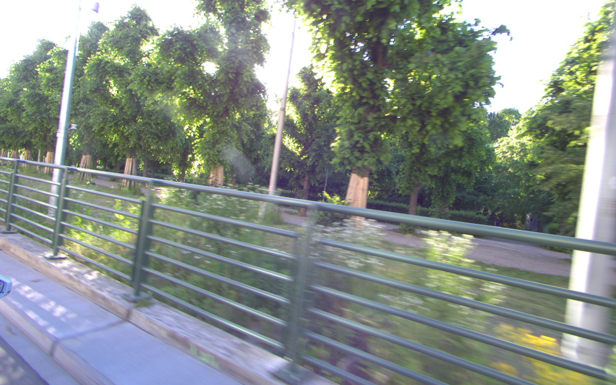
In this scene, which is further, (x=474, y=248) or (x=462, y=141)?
(x=474, y=248)

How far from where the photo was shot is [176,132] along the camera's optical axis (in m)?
17.1

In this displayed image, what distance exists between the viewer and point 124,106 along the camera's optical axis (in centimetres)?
1719

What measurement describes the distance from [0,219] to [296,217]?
45.7 feet

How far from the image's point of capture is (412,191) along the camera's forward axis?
51.8ft

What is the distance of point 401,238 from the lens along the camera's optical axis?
1406 cm

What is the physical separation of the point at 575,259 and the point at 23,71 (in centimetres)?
3647

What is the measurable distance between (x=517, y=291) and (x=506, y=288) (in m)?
0.18

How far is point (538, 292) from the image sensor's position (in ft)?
20.3

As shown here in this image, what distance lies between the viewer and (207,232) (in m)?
5.00

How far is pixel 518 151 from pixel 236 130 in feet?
146

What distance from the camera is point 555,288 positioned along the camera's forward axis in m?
6.83

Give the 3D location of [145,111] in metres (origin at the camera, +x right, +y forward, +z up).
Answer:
(-8.76, 16.91, 4.63)

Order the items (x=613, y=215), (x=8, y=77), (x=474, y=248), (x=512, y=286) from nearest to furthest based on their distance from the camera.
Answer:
(x=613, y=215) < (x=512, y=286) < (x=474, y=248) < (x=8, y=77)

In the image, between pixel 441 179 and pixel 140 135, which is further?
pixel 441 179

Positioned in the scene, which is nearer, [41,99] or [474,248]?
[474,248]

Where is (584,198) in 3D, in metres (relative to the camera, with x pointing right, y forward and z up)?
(6.11, 7.03, 0.07)

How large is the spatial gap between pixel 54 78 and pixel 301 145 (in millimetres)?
15583

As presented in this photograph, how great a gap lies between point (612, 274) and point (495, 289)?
4169 millimetres

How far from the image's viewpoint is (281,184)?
46.1 m

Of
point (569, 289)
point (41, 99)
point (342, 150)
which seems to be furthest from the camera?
point (41, 99)

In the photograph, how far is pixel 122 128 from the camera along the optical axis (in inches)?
654

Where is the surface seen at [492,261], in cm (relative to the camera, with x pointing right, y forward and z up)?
(608, 1048, -194)
